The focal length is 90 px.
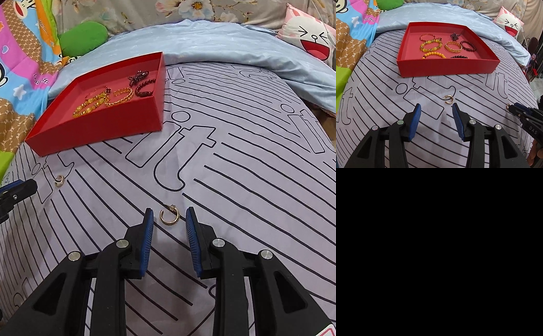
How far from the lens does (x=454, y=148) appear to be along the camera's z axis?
0.391ft

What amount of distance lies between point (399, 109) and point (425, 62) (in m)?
0.096

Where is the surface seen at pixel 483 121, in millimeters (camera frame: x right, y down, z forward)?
(88, 74, 151)

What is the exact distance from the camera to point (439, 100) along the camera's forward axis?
165 millimetres

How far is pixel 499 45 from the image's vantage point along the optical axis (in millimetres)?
388

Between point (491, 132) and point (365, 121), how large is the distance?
19.5 cm

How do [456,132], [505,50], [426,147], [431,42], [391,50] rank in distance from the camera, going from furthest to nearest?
[505,50] → [431,42] → [391,50] → [456,132] → [426,147]

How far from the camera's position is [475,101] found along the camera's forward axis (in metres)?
0.174

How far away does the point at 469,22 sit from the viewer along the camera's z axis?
428mm

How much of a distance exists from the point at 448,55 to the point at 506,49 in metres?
0.474

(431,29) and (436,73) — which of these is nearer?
(436,73)

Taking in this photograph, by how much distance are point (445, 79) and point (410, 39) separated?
7.94 inches

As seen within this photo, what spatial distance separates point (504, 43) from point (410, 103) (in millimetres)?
592

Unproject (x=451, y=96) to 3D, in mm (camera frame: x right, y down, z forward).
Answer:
(23, 25, 172)

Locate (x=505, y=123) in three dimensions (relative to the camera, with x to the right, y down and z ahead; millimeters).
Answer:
(153, 92, 149)

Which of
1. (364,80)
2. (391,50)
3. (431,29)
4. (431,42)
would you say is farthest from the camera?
(431,29)

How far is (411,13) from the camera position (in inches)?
15.65

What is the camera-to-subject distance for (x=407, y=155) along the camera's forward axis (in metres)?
0.102

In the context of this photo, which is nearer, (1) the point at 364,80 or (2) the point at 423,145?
(2) the point at 423,145

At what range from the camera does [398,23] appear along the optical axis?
0.949ft

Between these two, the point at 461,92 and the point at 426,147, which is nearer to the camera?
the point at 426,147

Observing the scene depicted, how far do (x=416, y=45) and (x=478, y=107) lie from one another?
24.5 cm

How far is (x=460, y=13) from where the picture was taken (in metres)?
0.588
